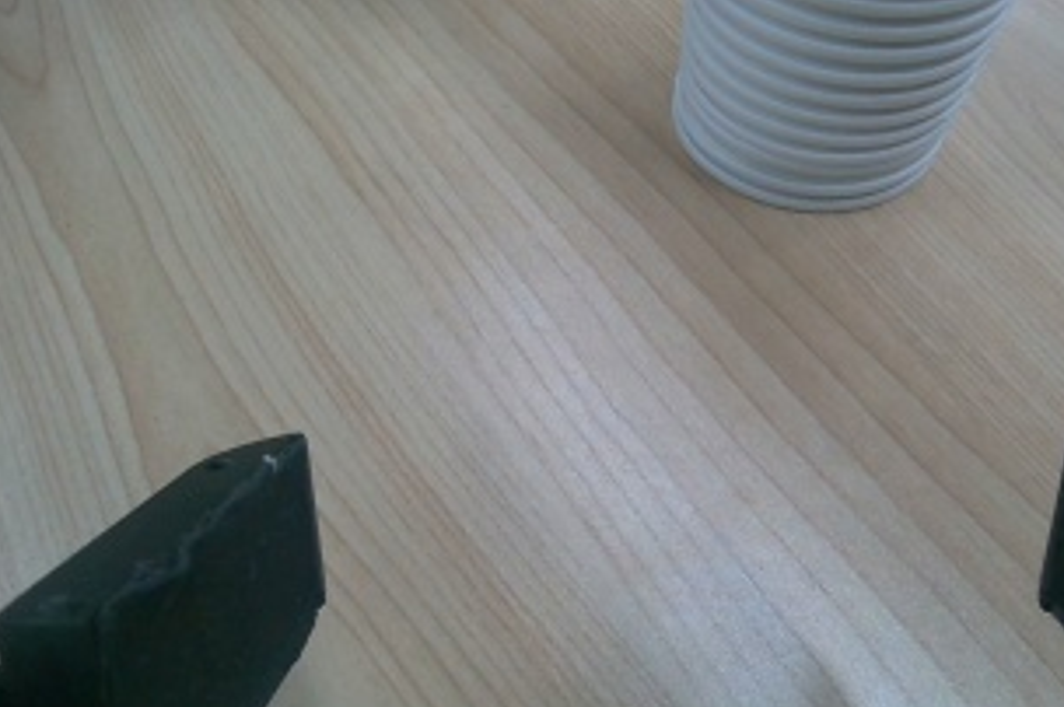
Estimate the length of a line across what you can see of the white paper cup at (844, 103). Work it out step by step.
Real span ≈ 6.8 cm
Edge pixels: (677, 103), (960, 103)
Span in the image = 960 - 677 = 283 px
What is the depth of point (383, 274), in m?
0.18
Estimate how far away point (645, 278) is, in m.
0.18
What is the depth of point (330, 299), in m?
0.18
